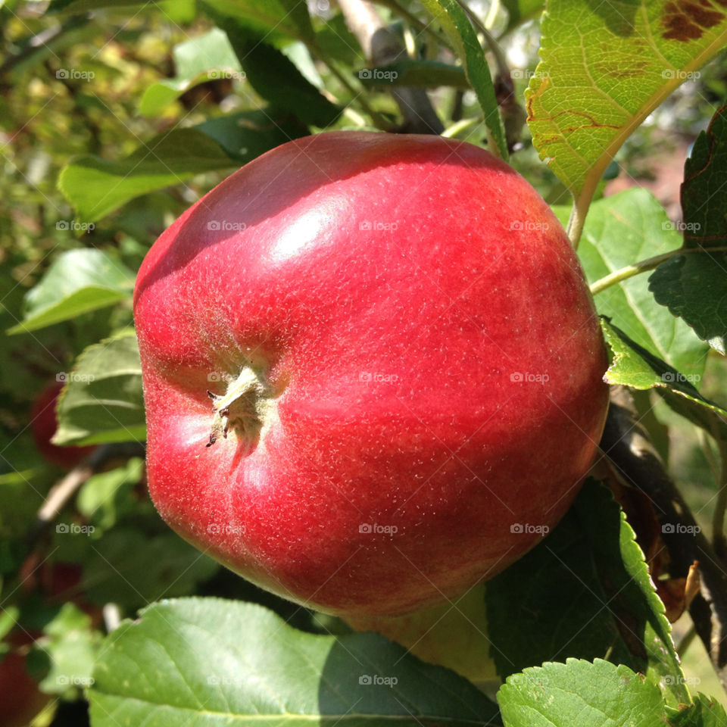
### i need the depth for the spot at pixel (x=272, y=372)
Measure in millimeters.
roughly 174 millimeters

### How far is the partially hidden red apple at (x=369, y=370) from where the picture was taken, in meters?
roughly 0.164 meters

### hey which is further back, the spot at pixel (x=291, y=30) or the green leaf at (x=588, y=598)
the spot at pixel (x=291, y=30)

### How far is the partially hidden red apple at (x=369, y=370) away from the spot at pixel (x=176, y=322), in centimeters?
roughly 3.7 centimeters

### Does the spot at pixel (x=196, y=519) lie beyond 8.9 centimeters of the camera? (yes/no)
yes

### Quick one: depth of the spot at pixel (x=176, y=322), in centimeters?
roughly 18.1 centimeters

